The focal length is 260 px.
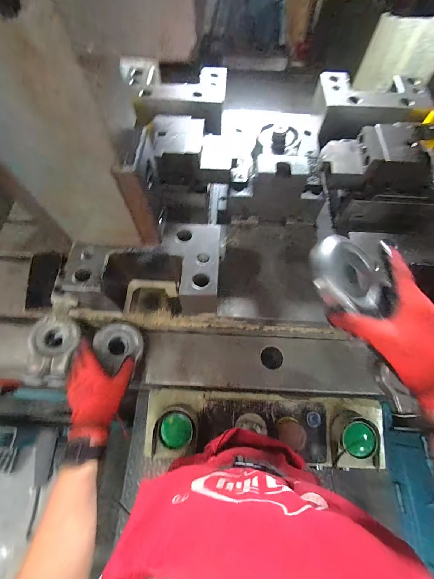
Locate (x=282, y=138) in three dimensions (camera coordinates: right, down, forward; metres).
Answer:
(0.131, -0.301, 0.515)

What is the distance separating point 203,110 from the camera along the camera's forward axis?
585 millimetres

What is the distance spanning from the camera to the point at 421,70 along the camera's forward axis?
0.724 meters

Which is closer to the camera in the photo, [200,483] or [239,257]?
[200,483]

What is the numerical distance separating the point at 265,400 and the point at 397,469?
0.585 m

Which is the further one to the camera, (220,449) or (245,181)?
(245,181)

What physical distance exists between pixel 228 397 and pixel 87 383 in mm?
282

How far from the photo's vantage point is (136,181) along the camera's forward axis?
0.208 m

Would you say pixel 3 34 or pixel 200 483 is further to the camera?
pixel 200 483

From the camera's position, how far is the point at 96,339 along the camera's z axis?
516mm

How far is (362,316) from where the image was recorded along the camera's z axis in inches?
10.94

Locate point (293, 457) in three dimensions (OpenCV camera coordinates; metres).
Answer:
(0.126, 0.276, 0.424)

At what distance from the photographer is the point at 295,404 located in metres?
0.546

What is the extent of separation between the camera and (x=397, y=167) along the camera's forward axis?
0.448m

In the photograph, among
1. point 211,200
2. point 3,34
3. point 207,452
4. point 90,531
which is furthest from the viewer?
point 211,200

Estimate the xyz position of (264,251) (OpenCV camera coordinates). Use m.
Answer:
(0.098, -0.077, 0.530)

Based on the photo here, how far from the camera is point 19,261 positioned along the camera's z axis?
2.125ft

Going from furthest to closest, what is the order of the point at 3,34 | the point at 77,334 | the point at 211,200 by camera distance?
the point at 211,200
the point at 77,334
the point at 3,34

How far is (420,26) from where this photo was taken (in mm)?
725

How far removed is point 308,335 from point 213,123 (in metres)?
0.530

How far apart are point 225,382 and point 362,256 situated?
1.220 feet

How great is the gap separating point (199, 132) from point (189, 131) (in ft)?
0.068

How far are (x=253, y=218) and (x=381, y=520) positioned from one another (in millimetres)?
1386
